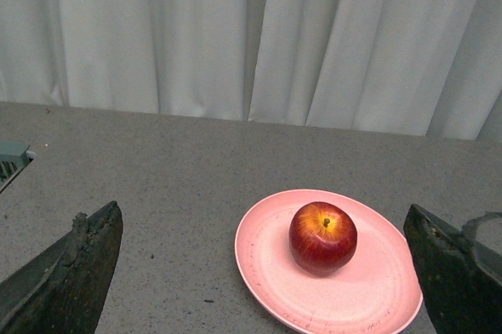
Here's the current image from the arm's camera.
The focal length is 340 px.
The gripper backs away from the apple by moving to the left.
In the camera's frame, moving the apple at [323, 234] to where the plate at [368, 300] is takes 2 inches to the right, 3 inches down and 0 inches forward.
